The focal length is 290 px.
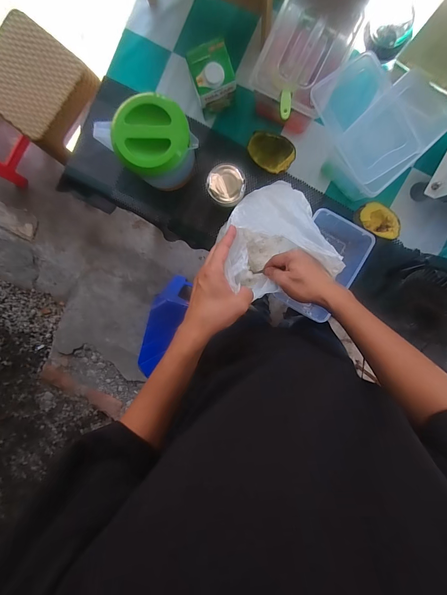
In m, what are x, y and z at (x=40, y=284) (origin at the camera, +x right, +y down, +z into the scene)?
(-0.886, -0.063, 1.409)

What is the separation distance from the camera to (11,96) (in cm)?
85.1

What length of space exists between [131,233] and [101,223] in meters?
0.14

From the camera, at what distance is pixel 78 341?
1.41 m

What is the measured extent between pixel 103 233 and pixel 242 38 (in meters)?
0.97

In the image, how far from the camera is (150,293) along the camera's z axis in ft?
4.45

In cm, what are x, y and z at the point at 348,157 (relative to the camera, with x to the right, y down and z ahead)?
(22.3, -25.0, 52.0)

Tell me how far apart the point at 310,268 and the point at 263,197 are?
0.18m

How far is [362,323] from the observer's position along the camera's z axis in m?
0.40

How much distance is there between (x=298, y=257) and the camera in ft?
1.52

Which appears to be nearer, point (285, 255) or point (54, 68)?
point (285, 255)

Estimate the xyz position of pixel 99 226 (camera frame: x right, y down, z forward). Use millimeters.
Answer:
(-560, -322, 1317)

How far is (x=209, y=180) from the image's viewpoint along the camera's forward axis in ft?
1.80

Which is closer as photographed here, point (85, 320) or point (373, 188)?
point (373, 188)

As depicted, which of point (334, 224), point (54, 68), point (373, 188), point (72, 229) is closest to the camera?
point (373, 188)

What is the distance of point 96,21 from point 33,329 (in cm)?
144.6

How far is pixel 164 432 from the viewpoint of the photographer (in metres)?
0.37

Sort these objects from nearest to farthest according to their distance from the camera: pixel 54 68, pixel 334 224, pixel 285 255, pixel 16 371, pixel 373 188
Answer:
pixel 285 255 → pixel 373 188 → pixel 334 224 → pixel 54 68 → pixel 16 371

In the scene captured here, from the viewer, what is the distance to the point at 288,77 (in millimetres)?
519

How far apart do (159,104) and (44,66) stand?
642 millimetres

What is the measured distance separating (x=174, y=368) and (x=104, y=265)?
3.697 ft

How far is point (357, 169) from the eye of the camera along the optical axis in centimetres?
52.1

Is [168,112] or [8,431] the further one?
[8,431]
